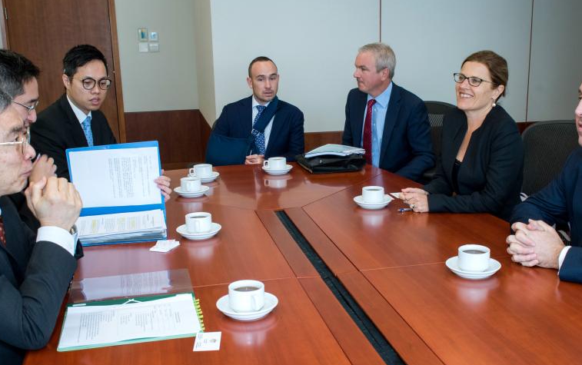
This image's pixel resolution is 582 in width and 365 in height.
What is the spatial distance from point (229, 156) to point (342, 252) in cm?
190

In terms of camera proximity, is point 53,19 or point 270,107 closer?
point 270,107

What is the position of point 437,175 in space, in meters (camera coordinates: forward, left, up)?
(3.34, -0.77, 0.04)

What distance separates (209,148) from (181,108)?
139 inches

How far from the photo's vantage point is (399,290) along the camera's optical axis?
1768 mm

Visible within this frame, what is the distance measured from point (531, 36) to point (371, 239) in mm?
3886

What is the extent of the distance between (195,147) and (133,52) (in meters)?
1.27

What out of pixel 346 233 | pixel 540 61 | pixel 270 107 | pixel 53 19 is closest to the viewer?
pixel 346 233

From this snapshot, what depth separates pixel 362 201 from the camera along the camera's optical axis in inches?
104

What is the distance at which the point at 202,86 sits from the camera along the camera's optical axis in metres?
6.51

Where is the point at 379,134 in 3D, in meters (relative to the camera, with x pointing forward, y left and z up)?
(4.06, -0.57, 0.30)

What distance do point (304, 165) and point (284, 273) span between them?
1.64 meters

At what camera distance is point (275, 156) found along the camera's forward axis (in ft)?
14.2

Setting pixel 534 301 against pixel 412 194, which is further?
pixel 412 194

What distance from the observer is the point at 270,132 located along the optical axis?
4274 millimetres

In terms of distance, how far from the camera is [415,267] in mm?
1947

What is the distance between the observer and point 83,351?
148 centimetres

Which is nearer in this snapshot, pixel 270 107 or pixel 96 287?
pixel 96 287

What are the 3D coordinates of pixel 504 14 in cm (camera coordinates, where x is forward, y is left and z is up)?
(529, -178, 140)

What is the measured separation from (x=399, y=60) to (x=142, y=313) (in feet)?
13.1

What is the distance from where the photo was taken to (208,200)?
290cm

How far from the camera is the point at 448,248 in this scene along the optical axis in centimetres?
213

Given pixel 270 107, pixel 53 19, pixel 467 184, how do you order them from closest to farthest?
pixel 467 184
pixel 270 107
pixel 53 19
